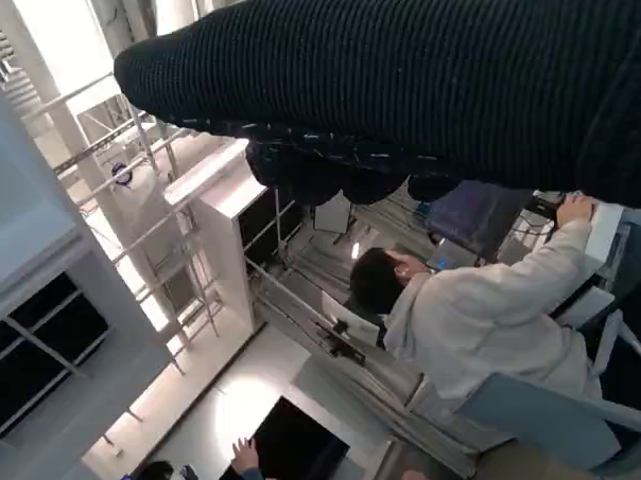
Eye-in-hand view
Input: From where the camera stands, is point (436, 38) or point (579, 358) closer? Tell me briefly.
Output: Of point (579, 358) and point (436, 38), the one nearer the lens is point (436, 38).
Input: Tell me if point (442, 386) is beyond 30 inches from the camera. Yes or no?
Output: yes
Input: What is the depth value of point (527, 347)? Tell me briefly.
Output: Looking through the camera, point (527, 347) is about 40.9 inches away.
